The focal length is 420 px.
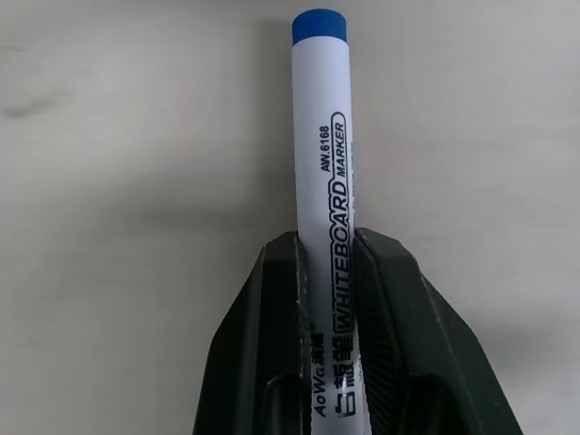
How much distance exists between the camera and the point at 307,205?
0.303 feet

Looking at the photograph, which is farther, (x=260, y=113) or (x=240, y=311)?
(x=260, y=113)

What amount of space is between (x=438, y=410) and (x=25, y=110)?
11.4cm

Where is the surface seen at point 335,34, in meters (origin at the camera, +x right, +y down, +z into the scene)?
(0.010, -0.041, 0.094)

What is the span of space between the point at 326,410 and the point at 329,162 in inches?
2.09

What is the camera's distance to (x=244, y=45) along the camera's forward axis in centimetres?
10.7

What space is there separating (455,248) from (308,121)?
48 mm

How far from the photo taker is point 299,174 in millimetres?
94

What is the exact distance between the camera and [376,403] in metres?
0.070

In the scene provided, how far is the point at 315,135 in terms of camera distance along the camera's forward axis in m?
0.092

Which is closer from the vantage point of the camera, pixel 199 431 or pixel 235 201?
pixel 199 431

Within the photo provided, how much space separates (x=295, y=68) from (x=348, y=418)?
0.079 metres

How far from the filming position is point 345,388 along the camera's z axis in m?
0.090

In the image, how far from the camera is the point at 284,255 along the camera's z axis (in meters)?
0.080

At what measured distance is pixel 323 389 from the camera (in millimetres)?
90

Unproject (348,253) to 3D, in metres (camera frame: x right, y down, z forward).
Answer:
(0.013, 0.008, 0.091)

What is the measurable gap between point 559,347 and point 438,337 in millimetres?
57

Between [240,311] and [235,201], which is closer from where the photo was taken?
[240,311]

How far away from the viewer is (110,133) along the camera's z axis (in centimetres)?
10.4

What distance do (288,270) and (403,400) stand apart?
0.091 ft

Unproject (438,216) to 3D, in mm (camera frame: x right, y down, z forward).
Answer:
(37, 0, 105)
